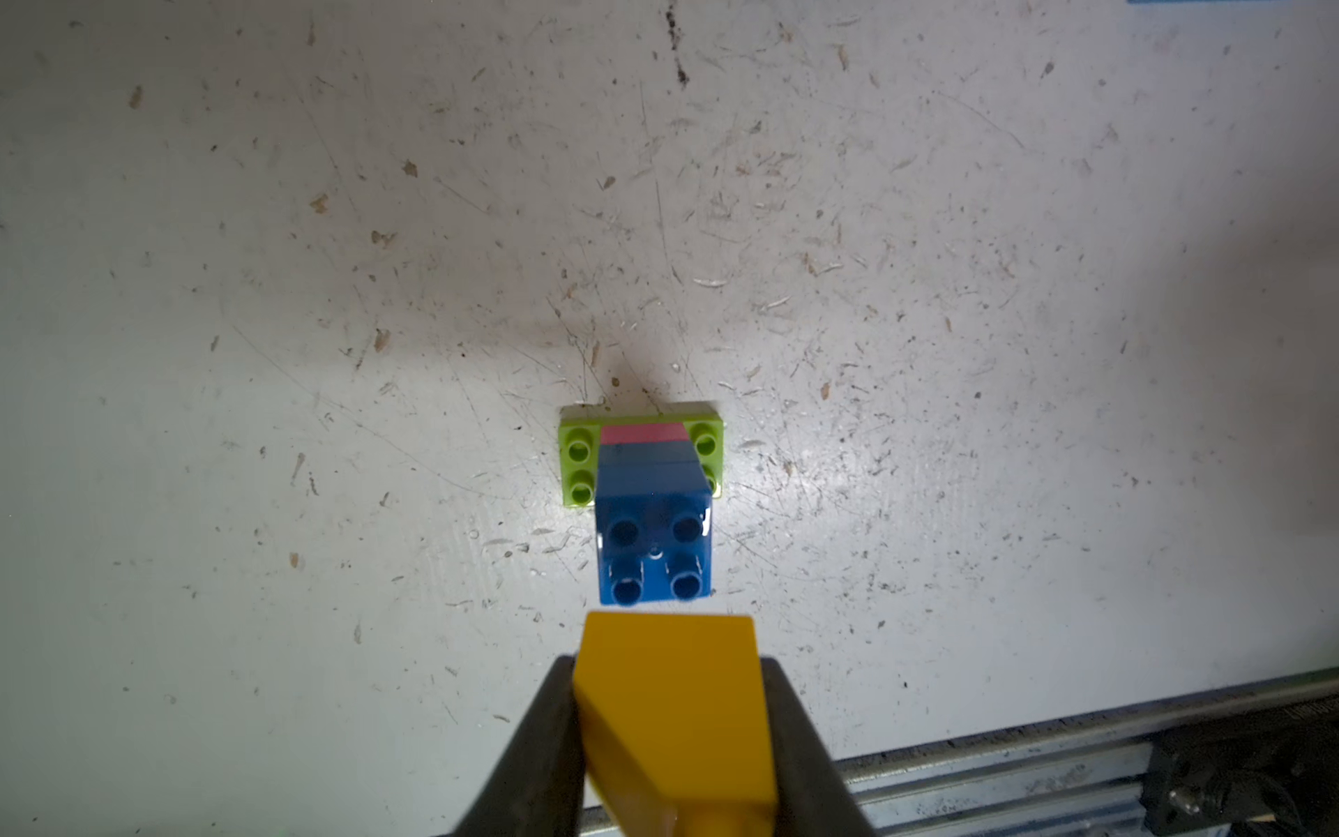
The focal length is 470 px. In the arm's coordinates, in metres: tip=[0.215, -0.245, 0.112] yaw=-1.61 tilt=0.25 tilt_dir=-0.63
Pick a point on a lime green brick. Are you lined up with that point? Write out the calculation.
Lime green brick: pixel (579, 431)
Spot straight below the gripper: (649, 582)
Offset right in the picture ≈ -0.020 m
Offset up in the picture ≈ 0.024 m
Picture right, in the arm's axes = (cos(yaw), sin(yaw)) = (cos(-1.61), sin(-1.61)) = (-0.039, -0.999)
Picture up, in the arm's axes = (-sin(yaw), cos(yaw)) = (0.999, -0.039)
Move = offset right × picture right + offset up × picture up = -0.020 × (-0.039, -0.999) + 0.024 × (0.999, -0.039) = (0.025, 0.019) m
Target = tip + move = (0.215, -0.245) + (0.025, 0.019) = (0.240, -0.226) m
Length of the move = √(0.025² + 0.019²) = 0.031 m
Lined up (within 0.02 m)? 0.031 ≥ 0.02, so no
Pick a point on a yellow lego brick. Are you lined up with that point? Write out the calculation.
Yellow lego brick: pixel (667, 678)
Spot straight below the gripper: (649, 582)
Offset right in the picture ≈ -0.003 m
Offset up in the picture ≈ 0.017 m (measured parallel to the ground, though from here the point appears below the landing spot)
Picture right, in the arm's axes = (cos(yaw), sin(yaw)) = (cos(-1.61), sin(-1.61)) = (-0.039, -0.999)
Picture up, in the arm's axes = (-sin(yaw), cos(yaw)) = (0.999, -0.039)
Move = offset right × picture right + offset up × picture up = -0.003 × (-0.039, -0.999) + 0.017 × (0.999, -0.039) = (0.017, 0.002) m
Target = tip + move = (0.215, -0.245) + (0.017, 0.002) = (0.232, -0.243) m
Length of the move = √(0.017² + 0.002²) = 0.017 m
Lined up (within 0.02 m)? 0.017 < 0.02, so yes
